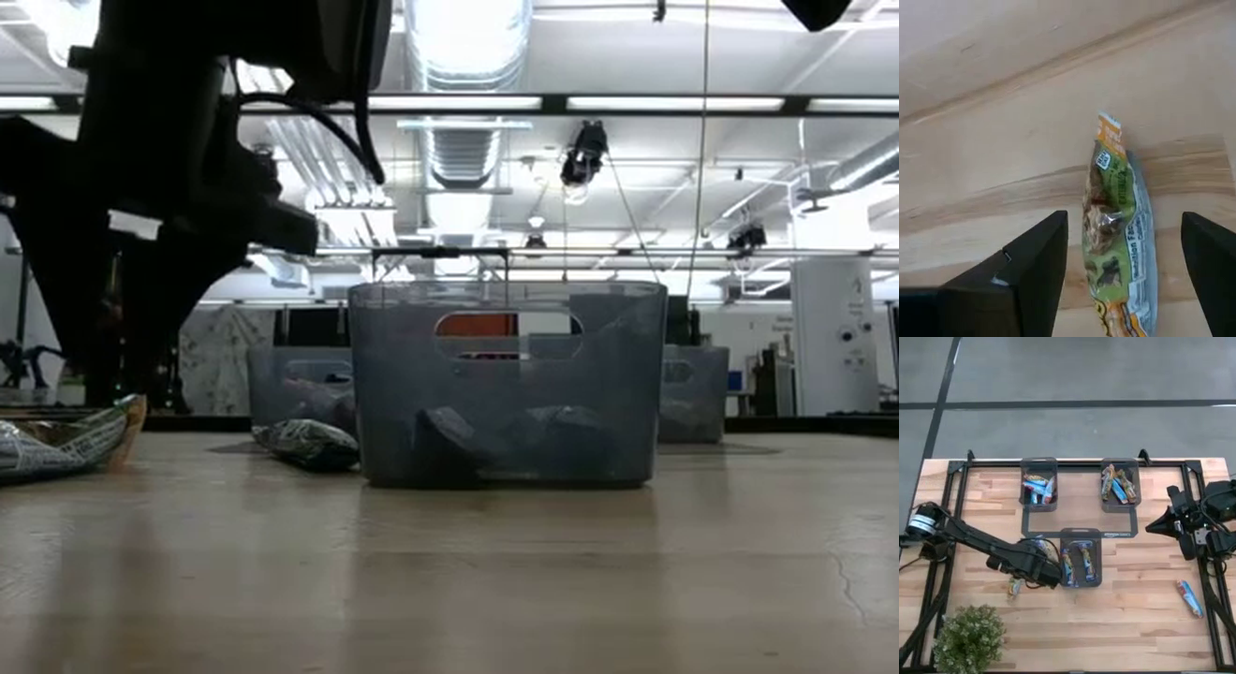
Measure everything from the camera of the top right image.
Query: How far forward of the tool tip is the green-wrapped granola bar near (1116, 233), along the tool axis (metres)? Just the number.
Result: 0.029
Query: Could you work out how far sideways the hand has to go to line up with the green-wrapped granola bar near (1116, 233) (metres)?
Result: left: 0.001
